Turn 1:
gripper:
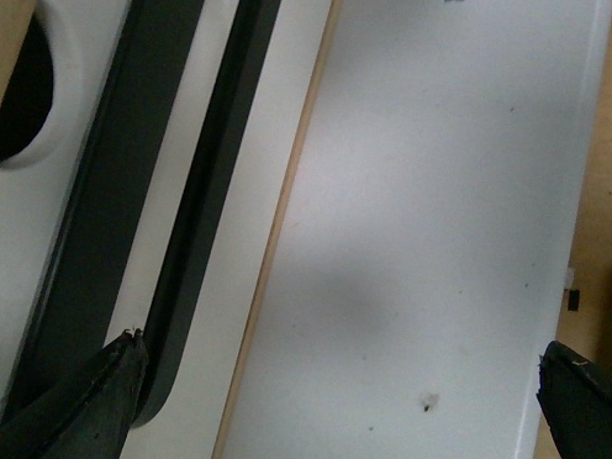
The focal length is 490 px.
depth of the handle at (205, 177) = 158 millimeters
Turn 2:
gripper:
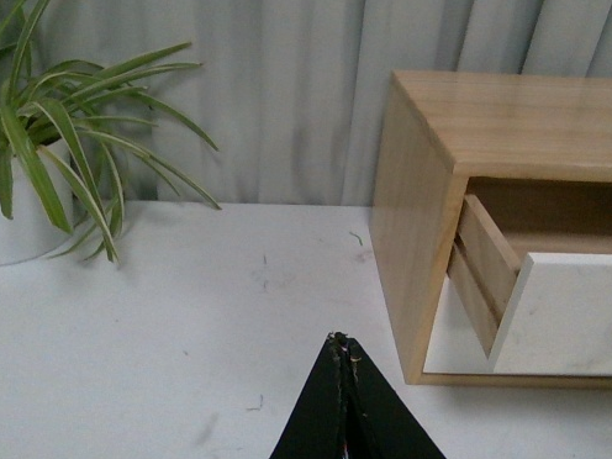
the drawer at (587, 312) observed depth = 264 millimeters
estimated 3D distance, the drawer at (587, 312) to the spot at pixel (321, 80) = 429 millimeters
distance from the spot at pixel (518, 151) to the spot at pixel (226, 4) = 379 millimeters
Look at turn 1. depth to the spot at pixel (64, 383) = 81 millimeters
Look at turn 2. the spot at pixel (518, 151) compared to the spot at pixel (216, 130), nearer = the spot at pixel (518, 151)
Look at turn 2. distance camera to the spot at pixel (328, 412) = 75 millimeters
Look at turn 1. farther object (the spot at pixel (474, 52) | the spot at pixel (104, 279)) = the spot at pixel (474, 52)
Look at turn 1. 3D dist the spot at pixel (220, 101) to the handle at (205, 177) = 27 millimeters
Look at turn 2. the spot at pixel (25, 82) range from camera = 580 millimeters
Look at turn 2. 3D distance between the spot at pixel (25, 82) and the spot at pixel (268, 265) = 368 millimeters
